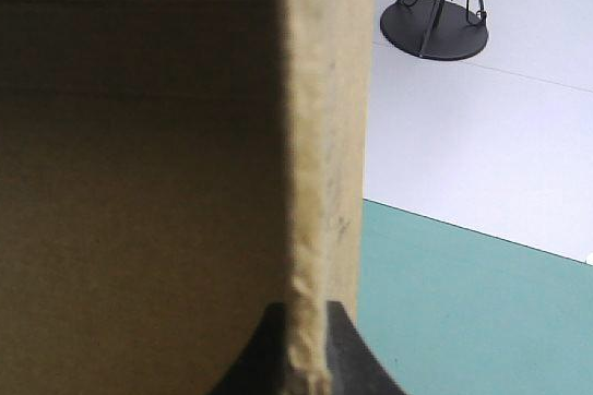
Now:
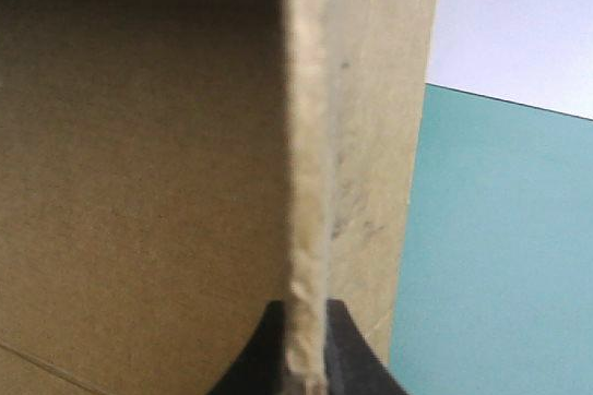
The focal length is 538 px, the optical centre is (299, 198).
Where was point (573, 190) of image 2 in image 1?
[373, 251]
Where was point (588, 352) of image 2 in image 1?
[379, 353]
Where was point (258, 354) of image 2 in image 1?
on the gripper
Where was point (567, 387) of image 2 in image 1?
hidden
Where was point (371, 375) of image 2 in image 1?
on the gripper
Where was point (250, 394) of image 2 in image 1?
on the gripper
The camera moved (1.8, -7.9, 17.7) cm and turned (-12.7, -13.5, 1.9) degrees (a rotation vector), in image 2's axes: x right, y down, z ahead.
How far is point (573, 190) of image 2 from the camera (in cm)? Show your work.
Same point in image 1: (373, 251)
Lens distortion: small
With the camera's turn undone = (373, 251) rotated by (12.7, 13.5, -1.9) degrees = (510, 125)
Shift in y = 125 - 190 = -65 px
Pixels from centre = 125 - 198 = -73 px
Depth = (focal length × move down - pixels from centre × move ahead) / shift = (538 × (-7.9) - (-73) × 17.7) / (-65) = (-4250.2 - (-1292.1)) / (-65) = -2958.1 / (-65) = 45.5 cm
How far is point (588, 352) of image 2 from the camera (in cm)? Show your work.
Same point in image 1: (379, 353)
Lens distortion: small
With the camera's turn undone = (379, 353) rotated by (12.7, 13.5, -1.9) degrees = (514, 230)
Shift in y = 230 - 352 = -122 px
Pixels from centre = 230 - 198 = 32 px
Depth = (focal length × move down - pixels from centre × move ahead) / shift = (538 × (-7.9) - 32 × 17.7) / (-122) = (-4250.2 - 566.4) / (-122) = -4816.6 / (-122) = 39.5 cm
